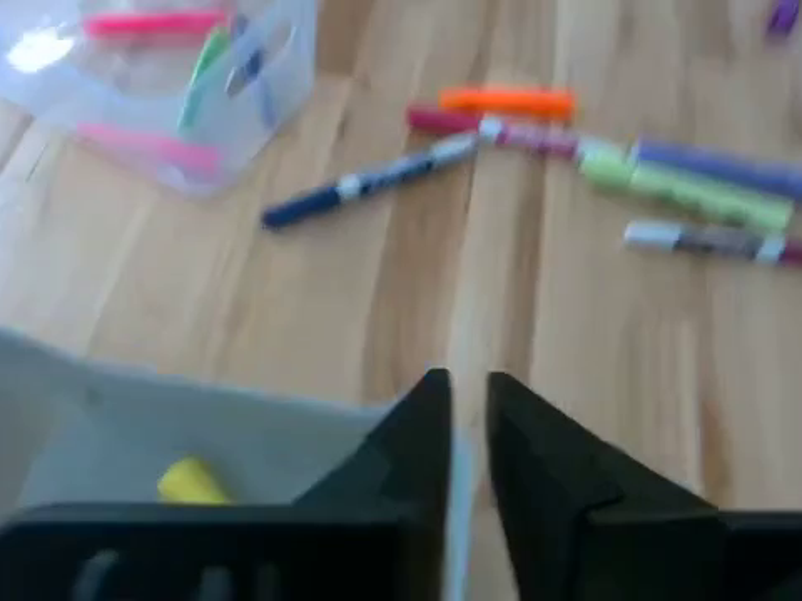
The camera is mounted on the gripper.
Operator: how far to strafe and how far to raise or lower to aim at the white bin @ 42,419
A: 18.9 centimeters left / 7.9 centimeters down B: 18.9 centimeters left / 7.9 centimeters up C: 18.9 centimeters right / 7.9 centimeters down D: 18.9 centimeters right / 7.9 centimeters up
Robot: A
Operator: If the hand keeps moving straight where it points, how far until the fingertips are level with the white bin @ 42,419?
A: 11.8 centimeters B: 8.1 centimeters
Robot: A
